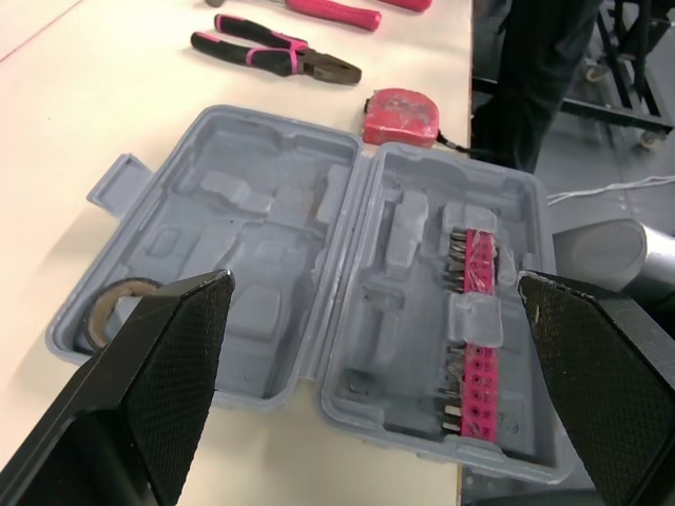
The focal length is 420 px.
Prompt: How much extra distance from the camera does point (463, 242) have compared with point (612, 376)?
A. 8.8 cm B. 19.2 cm C. 13.0 cm
Response: B

Prompt: How much extra distance from the camera does point (207, 110) have compared with point (444, 367)?
A. 5.0 cm B. 12.6 cm C. 7.9 cm
Response: C

Prompt: How much extra distance from the camera does point (254, 294) have compared with point (652, 442)?
A. 11.0 cm B. 17.0 cm
Response: B

Prompt: What is the true 3D distance from point (254, 294) to point (207, 110)?
A. 15.1 cm B. 7.3 cm
Response: A

